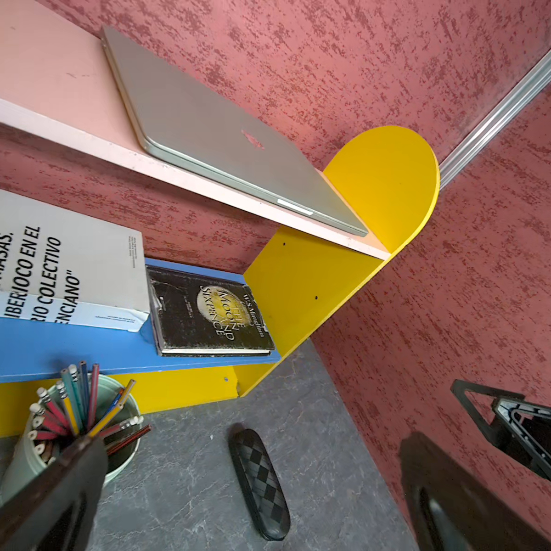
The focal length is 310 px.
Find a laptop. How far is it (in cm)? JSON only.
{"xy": [194, 129], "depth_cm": 25.9}
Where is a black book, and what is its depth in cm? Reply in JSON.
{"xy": [204, 311], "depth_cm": 51.8}
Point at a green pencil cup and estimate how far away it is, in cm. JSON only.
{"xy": [26, 465], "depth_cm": 29.2}
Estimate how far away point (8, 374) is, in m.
0.31
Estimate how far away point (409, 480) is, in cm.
9.0
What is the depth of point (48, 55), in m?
0.22
